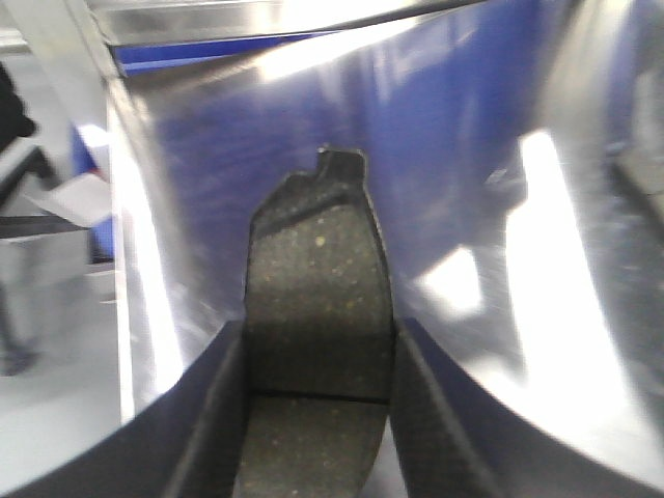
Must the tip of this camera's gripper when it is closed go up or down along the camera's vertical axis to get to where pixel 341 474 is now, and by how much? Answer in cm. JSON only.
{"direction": "down", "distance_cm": 2.8}

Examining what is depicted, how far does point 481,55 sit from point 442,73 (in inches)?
1.99

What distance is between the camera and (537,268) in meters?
0.39

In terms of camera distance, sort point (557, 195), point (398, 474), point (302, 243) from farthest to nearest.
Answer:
point (557, 195), point (398, 474), point (302, 243)

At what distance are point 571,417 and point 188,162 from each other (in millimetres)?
351

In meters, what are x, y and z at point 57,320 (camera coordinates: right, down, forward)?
(-0.590, 0.210, 1.162)

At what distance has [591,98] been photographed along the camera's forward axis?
1.609 ft

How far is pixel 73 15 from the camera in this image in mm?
462

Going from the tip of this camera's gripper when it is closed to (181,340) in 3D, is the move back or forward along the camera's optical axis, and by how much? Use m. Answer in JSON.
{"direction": "forward", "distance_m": 0.237}

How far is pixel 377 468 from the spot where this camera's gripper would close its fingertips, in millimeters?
191

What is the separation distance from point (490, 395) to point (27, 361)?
1.23 metres

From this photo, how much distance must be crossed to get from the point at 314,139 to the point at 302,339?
36.7 centimetres

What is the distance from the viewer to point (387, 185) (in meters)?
0.43

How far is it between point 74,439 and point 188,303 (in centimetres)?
83.3

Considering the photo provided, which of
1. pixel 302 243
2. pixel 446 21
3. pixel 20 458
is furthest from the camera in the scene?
pixel 20 458

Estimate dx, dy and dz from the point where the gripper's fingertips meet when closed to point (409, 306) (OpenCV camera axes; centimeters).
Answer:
(6.4, 2.7, 24.8)

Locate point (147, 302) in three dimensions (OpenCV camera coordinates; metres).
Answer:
(-0.126, 0.055, 0.375)

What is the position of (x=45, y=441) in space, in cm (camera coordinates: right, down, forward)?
(-53.9, 42.1, 101.2)

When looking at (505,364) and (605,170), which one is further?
(605,170)

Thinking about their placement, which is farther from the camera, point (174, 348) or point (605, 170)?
point (605, 170)

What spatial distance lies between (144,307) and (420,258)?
8.16 inches

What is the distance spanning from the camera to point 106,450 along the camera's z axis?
0.228ft

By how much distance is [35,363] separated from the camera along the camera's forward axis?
1.10m

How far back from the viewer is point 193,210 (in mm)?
423

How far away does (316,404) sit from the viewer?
11.7 cm

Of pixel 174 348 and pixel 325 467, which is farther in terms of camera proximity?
pixel 174 348

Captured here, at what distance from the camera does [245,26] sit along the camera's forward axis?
0.54m
